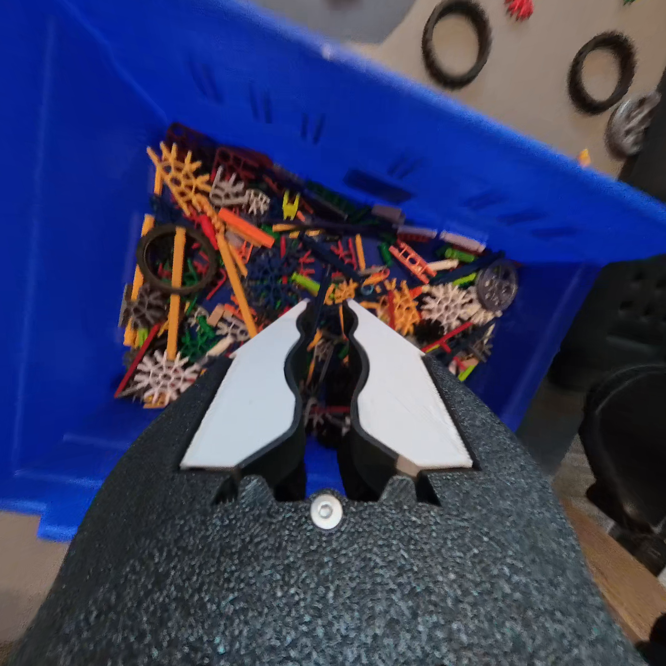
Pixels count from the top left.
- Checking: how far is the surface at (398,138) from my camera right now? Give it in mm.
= 117
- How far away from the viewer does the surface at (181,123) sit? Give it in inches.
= 6.3
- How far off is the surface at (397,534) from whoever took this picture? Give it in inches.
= 1.9
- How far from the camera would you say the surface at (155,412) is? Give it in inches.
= 7.7
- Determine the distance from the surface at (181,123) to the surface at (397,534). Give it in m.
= 0.215
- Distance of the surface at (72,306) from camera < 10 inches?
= Yes
